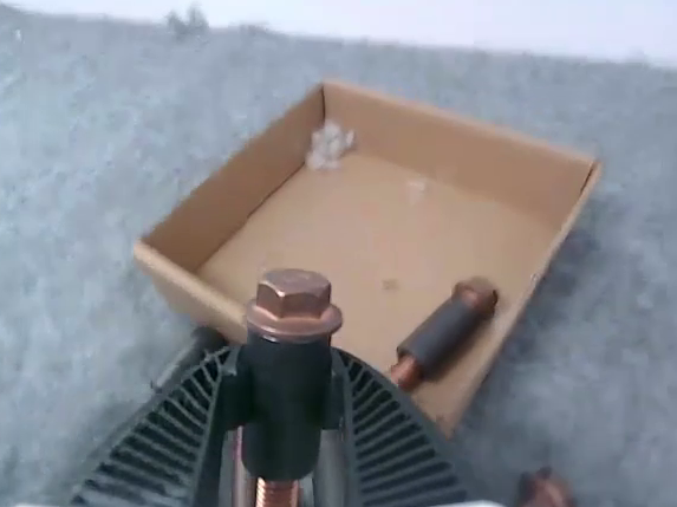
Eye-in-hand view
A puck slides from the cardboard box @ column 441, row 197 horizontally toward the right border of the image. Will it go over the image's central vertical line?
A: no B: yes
A
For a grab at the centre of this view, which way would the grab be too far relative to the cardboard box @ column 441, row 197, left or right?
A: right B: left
B
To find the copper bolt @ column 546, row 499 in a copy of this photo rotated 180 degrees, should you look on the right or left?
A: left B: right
A
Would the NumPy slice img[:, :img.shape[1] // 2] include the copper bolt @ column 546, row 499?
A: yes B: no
B
